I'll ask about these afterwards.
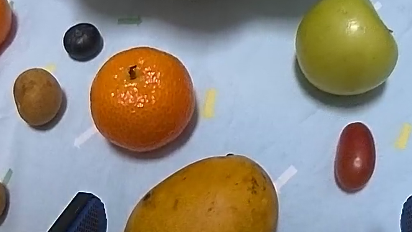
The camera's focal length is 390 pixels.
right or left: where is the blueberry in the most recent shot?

left

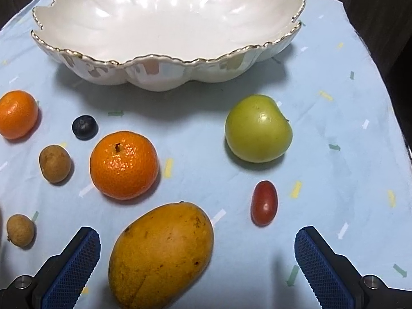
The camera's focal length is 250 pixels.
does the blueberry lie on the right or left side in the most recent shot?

left

